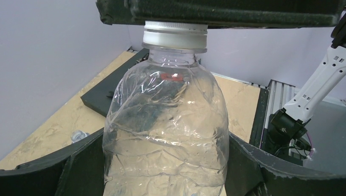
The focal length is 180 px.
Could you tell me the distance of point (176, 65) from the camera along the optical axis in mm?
91

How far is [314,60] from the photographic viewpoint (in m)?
0.663

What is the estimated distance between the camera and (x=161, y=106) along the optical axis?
9.1cm

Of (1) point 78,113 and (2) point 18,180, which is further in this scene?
(1) point 78,113

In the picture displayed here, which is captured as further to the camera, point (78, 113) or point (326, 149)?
point (78, 113)

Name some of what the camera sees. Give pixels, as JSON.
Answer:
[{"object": "crinkled clear bottle", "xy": [163, 133]}]

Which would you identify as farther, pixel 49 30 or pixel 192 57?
pixel 49 30

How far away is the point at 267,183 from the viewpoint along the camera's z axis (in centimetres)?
6.7

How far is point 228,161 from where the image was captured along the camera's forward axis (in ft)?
0.367

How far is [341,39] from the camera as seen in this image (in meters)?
0.369

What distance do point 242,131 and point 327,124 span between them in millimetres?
305

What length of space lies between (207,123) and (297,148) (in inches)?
23.93

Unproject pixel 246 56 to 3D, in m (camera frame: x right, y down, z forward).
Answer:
(0.311, -0.174, 0.771)

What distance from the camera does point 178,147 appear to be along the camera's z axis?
92 millimetres

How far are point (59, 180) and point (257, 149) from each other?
9.3 cm

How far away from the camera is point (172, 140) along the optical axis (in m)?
0.092

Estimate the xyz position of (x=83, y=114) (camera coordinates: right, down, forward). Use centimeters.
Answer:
(-34.3, 6.3, 69.9)

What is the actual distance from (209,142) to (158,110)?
1.27 inches
